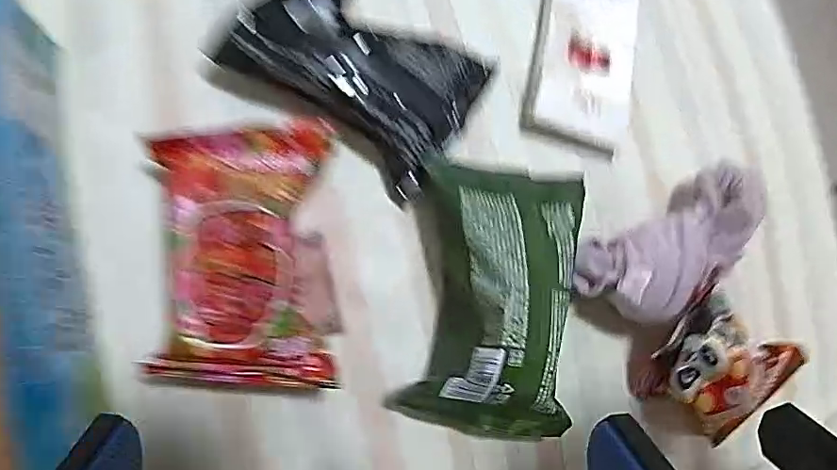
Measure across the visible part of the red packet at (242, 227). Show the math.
Real size ≈ 10.9 cm
Edges: (242, 127), (242, 385)
Size in the image = 385 − 127 = 258 px
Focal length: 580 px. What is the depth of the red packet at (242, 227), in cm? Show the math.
Distance from the camera = focal length × real size ÷ size in the image = 580 × 10.9 ÷ 258 = 24.5 cm
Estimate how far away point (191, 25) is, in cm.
26.7
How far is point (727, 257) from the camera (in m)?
0.243
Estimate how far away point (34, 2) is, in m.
0.257
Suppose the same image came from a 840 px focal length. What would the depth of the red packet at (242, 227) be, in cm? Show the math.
Distance from the camera = focal length × real size ÷ size in the image = 840 × 10.9 ÷ 258 = 35.5 cm
